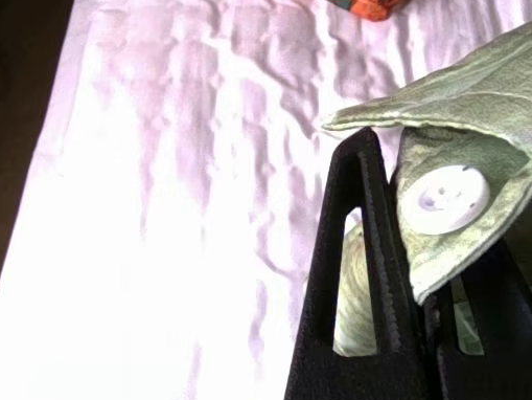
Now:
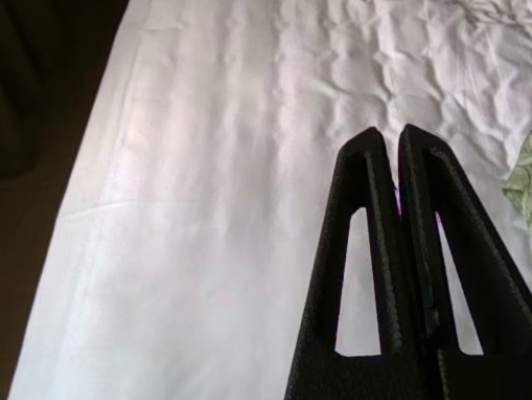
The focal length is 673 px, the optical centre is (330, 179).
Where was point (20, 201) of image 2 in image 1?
out of view
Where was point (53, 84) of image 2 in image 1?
out of view
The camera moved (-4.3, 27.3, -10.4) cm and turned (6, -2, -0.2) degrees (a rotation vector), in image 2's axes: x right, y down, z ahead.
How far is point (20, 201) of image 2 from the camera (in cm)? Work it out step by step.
In image 1: out of view, so can't triangulate
Depth by eye ≈ 147.5 cm
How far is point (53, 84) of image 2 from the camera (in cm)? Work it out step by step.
In image 1: out of view, so can't triangulate
Depth by eye ≈ 171.7 cm
